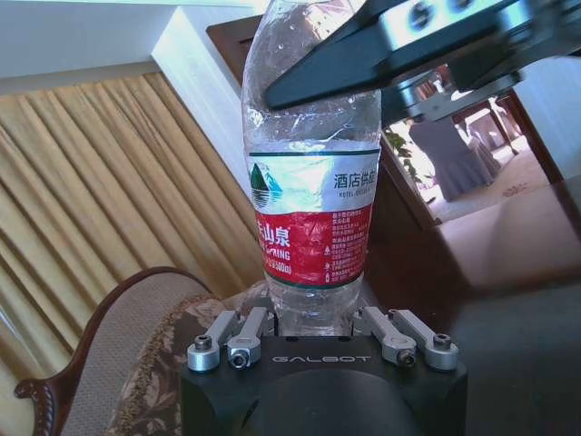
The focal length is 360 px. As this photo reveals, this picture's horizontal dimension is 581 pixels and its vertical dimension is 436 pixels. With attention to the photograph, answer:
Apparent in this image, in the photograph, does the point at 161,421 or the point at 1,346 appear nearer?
the point at 161,421

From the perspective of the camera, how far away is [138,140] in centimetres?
252.5

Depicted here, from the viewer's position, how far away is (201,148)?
9.231 ft

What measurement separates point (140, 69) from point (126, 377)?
2.248 m

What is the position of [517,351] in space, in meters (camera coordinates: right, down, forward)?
(0.205, 0.118, 0.322)

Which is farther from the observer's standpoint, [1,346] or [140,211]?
[140,211]

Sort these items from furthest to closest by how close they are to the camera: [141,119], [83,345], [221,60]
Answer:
1. [141,119]
2. [221,60]
3. [83,345]

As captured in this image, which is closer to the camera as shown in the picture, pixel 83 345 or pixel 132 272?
pixel 83 345

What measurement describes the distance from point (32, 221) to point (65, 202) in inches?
8.16

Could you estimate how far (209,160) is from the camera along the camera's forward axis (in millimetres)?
2818

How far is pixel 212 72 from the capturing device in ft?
6.984

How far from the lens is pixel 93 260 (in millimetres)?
2060

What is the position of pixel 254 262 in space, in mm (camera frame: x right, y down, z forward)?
(-294, 316, 2804)

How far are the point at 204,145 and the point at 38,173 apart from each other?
115.9 centimetres

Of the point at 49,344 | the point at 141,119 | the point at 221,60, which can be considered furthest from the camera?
the point at 141,119

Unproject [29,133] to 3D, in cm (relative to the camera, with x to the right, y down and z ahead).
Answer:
(-154.9, -52.8, 208.5)

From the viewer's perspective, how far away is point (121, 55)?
7.175 ft

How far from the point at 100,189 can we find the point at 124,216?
223 mm

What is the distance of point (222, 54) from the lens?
2.006m

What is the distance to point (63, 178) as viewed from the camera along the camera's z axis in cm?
211.5

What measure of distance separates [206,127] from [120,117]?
0.670 metres

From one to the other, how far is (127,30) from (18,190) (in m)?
1.073

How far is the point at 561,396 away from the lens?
0.263 meters
